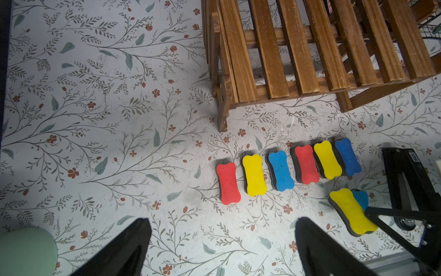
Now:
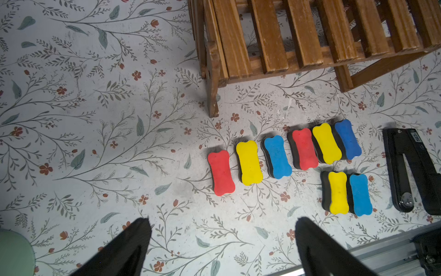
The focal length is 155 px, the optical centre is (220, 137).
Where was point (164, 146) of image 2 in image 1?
[177, 156]
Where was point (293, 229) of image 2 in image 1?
[295, 241]
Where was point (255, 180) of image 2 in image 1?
[259, 191]
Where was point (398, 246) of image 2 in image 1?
[401, 265]
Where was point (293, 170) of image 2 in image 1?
[296, 184]
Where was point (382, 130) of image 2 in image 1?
[382, 148]
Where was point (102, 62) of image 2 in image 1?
[127, 81]
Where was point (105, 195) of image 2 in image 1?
[123, 199]
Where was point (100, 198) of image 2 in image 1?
[118, 202]
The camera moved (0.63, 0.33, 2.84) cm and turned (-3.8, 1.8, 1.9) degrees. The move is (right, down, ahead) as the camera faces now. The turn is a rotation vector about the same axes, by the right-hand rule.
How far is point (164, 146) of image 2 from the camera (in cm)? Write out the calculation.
In image 1: (177, 156)
Lens distortion: small
With the camera's turn undone = (177, 156) rotated by (3.8, -1.8, -1.9) degrees = (172, 147)
Parallax in x = 172 - 164 = 8 px, too small to triangulate
Depth ≈ 27.6 cm
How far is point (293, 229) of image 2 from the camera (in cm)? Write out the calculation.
In image 1: (295, 241)
Lens distortion: small, but non-square pixels can throw off triangulation
Depth ≈ 28.3 cm
